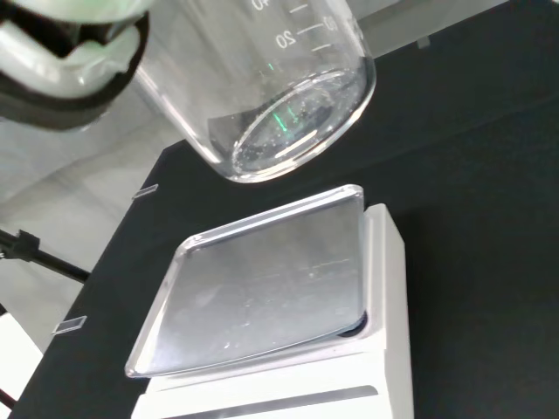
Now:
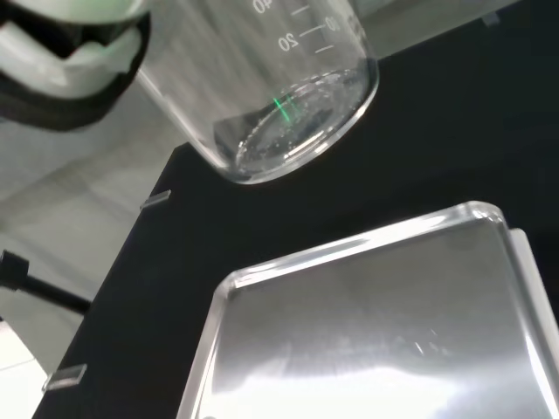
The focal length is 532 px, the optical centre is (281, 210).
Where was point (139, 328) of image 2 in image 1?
[128, 288]
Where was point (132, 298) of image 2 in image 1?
[123, 267]
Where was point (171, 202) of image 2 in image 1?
[159, 194]
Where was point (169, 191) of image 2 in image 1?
[156, 185]
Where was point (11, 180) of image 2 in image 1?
[18, 178]
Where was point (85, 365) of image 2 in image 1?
[85, 316]
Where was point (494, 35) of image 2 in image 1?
[421, 58]
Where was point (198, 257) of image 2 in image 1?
[176, 235]
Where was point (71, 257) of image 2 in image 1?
[71, 248]
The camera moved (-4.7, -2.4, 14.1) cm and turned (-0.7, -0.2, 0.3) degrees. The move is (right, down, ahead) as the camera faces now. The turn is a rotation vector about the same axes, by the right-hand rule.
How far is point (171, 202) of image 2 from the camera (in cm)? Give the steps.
Match in image 1: (159, 194)
Lens distortion: small
Corrected for the turn = (159, 194) rotated by (0.7, 0.2, -0.3) degrees = (161, 188)
Shift in y = 188 - 202 = -14 px
Pixels from centre = 188 - 210 = -22 px
Depth = (focal length × move down - pixels from centre × move ahead) / shift = (532 × (-2.4) - (-22) × 14.1) / (-14) = (-1276.8 - (-310.2)) / (-14) = -966.6 / (-14) = 69.0 cm
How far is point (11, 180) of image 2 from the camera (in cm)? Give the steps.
Match in image 1: (18, 178)
Lens distortion: small
Corrected for the turn = (18, 178) rotated by (0.7, 0.2, -0.3) degrees = (20, 173)
Shift in x = 20 - 11 = 9 px, too small to triangulate
Estimated depth ≈ 118.0 cm
